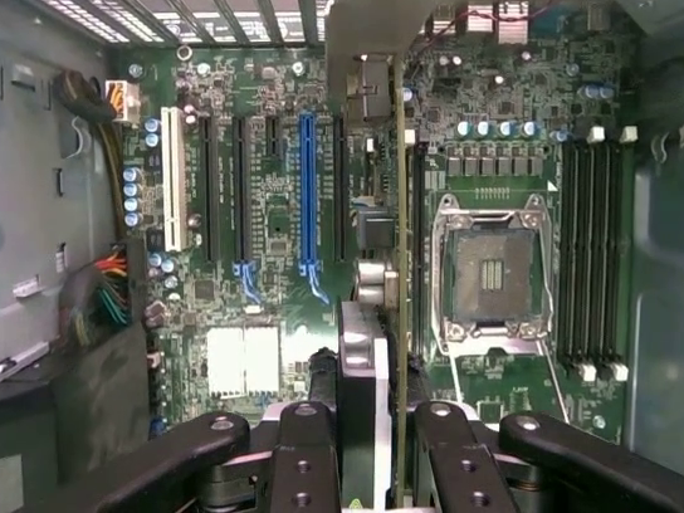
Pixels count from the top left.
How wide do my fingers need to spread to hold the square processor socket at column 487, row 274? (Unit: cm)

5.4

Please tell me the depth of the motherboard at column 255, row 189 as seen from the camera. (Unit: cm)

30.8

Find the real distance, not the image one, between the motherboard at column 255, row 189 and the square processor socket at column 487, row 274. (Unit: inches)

6.1

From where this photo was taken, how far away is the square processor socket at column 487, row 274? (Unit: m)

0.313

